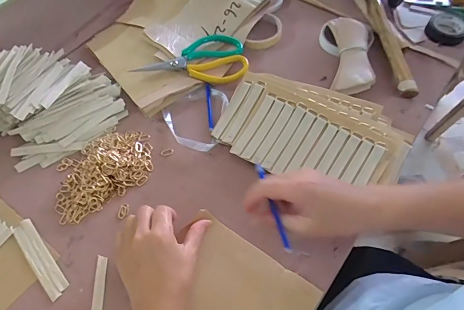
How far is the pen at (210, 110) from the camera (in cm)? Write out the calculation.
Edges: (207, 83), (211, 130)
Real size parallel to the image plane ≈ 7.4 cm
Size in pixels = sqrt((211 - 207)^2 + (130 - 83)^2) = 47 px
Focal length ≈ 330 px
Depth = focal length * real size / size in pixels = 330 * 7.4 / 47 = 52.0 cm
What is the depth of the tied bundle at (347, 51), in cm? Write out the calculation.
Edges: (347, 17), (347, 94)
Real size parallel to the image plane ≈ 12.6 cm
Size in pixels = 94 - 17 = 77 px
Depth = focal length * real size / size in pixels = 330 * 12.6 / 77 = 54.0 cm
